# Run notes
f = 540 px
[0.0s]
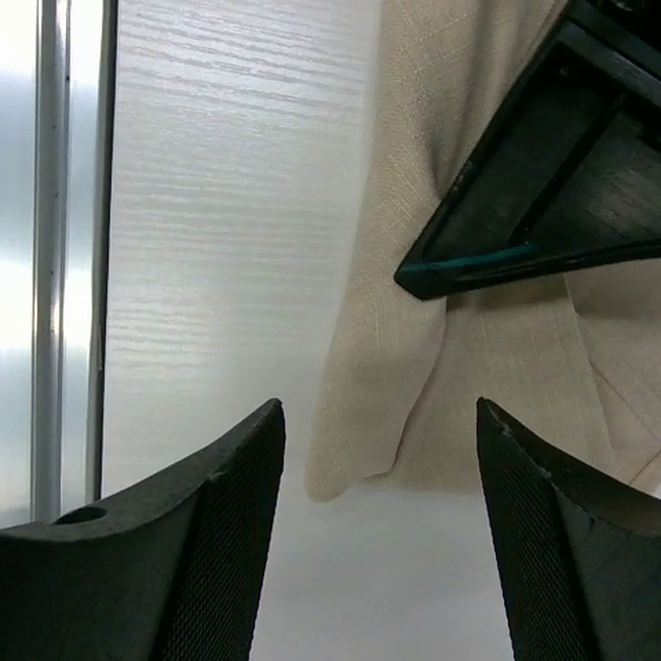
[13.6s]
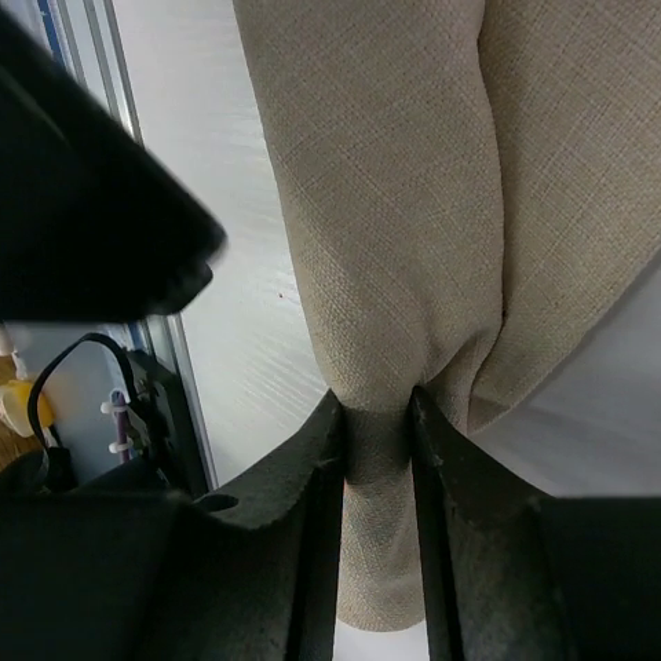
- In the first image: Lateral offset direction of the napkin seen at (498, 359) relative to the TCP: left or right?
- right
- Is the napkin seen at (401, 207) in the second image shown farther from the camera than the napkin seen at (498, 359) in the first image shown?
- no
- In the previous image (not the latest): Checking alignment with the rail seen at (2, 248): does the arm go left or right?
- left
